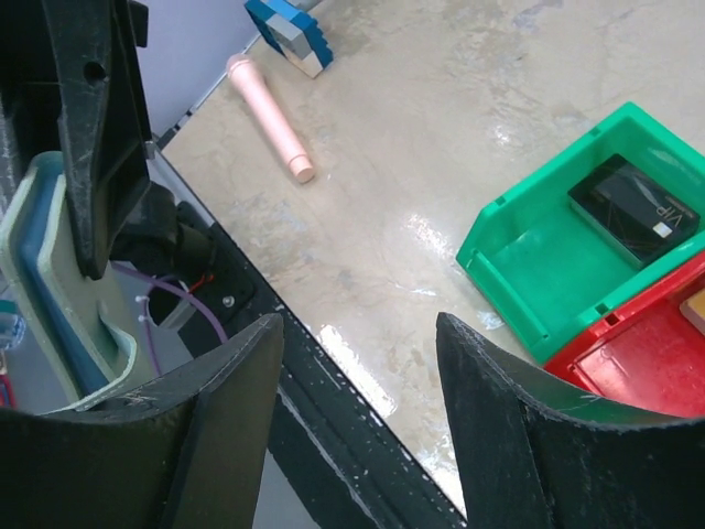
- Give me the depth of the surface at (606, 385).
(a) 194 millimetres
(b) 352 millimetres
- (b) 352 millimetres
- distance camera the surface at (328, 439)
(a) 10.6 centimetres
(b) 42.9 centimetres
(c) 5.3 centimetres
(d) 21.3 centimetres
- (b) 42.9 centimetres
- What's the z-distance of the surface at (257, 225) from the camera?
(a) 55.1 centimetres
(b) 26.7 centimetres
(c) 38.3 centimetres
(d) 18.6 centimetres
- (a) 55.1 centimetres
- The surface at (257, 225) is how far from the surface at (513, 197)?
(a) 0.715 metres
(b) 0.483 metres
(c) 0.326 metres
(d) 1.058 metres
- (c) 0.326 metres
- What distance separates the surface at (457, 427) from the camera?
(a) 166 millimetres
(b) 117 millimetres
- (b) 117 millimetres
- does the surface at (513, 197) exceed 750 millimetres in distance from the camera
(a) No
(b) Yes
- (a) No
